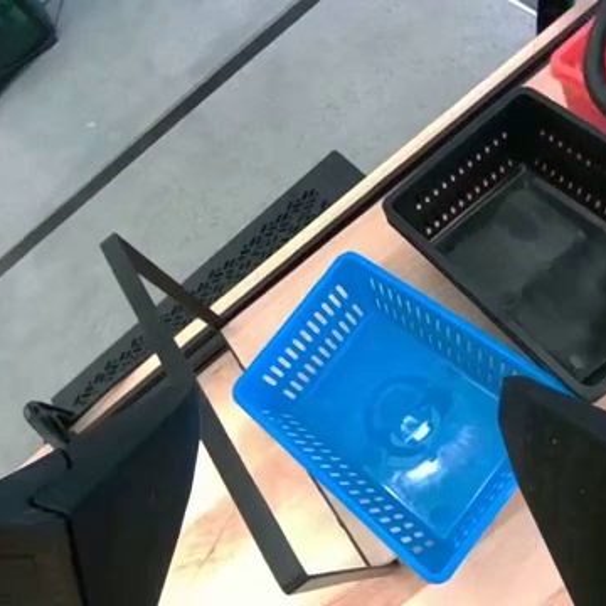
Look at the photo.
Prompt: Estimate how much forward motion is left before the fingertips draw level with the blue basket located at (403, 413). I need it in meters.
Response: about 0.205 m

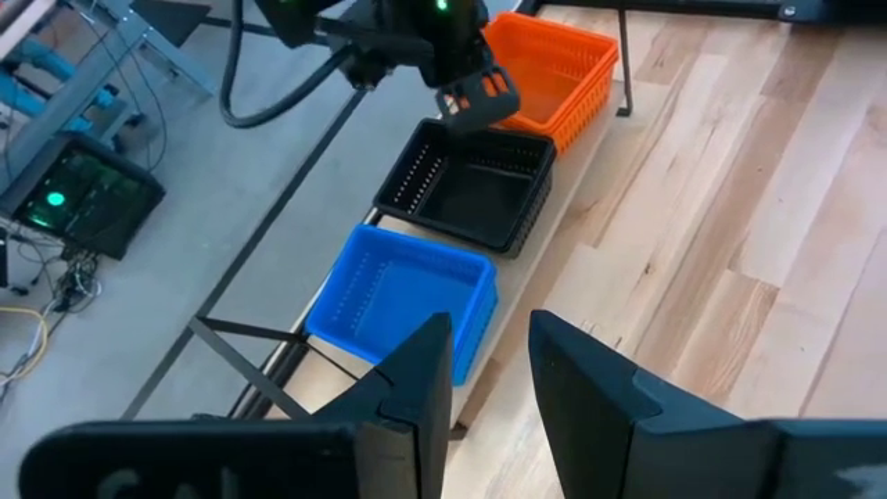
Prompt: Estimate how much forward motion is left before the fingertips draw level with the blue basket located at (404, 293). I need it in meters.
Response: about 0.325 m

